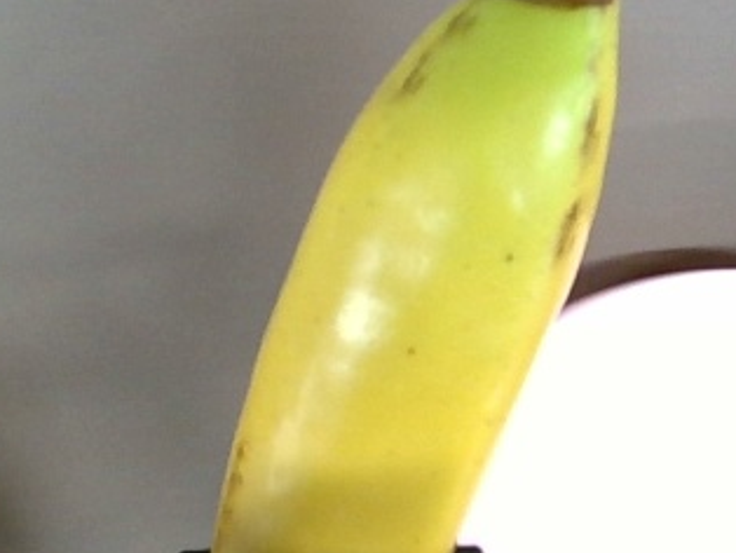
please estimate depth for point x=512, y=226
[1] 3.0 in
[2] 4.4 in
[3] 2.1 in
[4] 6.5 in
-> [2] 4.4 in
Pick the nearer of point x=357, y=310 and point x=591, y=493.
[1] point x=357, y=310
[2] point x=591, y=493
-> [1] point x=357, y=310
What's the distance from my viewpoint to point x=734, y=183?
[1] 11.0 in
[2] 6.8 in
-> [1] 11.0 in
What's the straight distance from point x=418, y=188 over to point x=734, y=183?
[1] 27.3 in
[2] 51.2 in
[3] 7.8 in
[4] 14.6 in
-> [3] 7.8 in
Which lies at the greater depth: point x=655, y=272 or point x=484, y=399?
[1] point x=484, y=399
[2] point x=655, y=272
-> [2] point x=655, y=272
